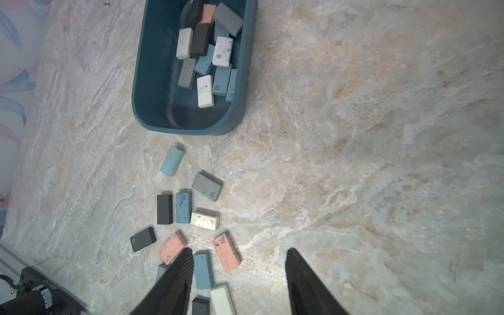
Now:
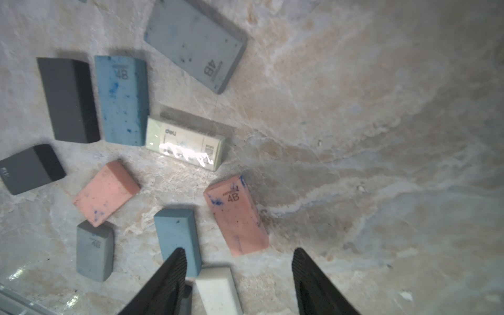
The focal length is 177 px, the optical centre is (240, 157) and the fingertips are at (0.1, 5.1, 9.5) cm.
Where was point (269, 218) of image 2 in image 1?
[240, 252]
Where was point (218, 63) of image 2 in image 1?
[213, 192]
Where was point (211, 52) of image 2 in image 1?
[211, 189]
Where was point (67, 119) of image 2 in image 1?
[163, 215]
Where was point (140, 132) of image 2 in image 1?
[189, 218]
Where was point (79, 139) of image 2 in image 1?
[166, 222]
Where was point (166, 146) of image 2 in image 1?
[197, 222]
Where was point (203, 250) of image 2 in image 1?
[214, 274]
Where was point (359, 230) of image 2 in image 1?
[277, 253]
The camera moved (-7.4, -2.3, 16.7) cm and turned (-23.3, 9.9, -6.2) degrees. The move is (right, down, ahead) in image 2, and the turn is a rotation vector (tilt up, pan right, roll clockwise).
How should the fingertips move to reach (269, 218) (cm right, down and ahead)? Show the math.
Same point in image 1: (240, 252)
Lens distortion: small
Without the rotation = (240, 252) rotated by (23.3, -9.9, 6.2) degrees = (205, 171)
Shift in x = 205 − 269 = -64 px
Pixels from centre = 205 − 240 = -35 px
Depth = (focal length × move right − pixels from centre × move ahead) / shift = (177 × (-7.4) − (-35) × 16.7) / (-64) = (-1309.8 − (-584.5)) / (-64) = -725.3 / (-64) = 11.3 cm
Right of the camera ≈ 1.8 cm
Down from the camera ≈ 3.6 cm
Offset = (right, down, depth) − fingertips = (1.8, 3.6, 11.3) − (0.1, 5.1, 9.5) = (1.7, -1.5, 1.8) cm
Between the fingers? no
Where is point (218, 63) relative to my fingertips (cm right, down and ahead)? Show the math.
Same point in image 1: (213, 192)
Lens distortion: small, but non-square pixels can throw off triangulation
Depth by eye ≈ 8.5 cm
Right of the camera ≈ -1.1 cm
Down from the camera ≈ -4.2 cm
Offset = (right, down, depth) − fingertips = (-1.1, -4.2, 8.5) − (0.1, 5.1, 9.5) = (-1.2, -9.3, -1.0) cm
Between the fingers? no
